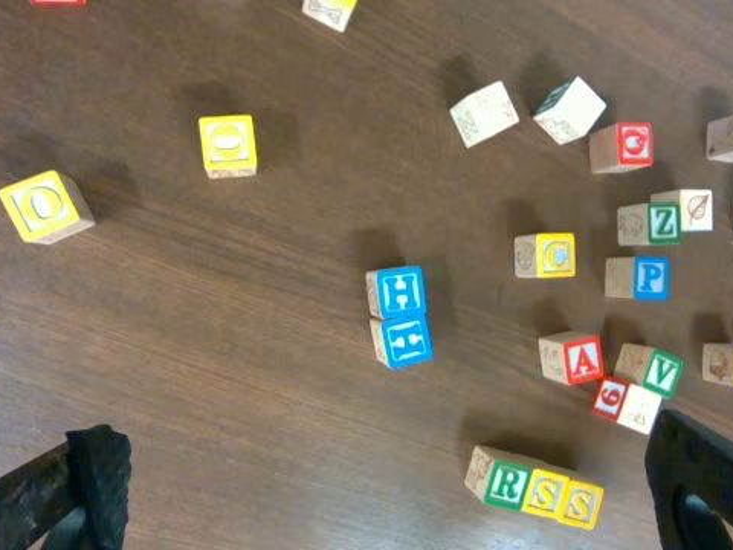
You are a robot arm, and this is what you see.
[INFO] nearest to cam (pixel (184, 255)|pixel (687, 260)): pixel (184, 255)
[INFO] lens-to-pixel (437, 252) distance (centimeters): 35
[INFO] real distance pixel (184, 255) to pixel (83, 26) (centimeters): 15
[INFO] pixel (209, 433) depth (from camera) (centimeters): 32
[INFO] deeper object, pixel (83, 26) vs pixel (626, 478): pixel (626, 478)
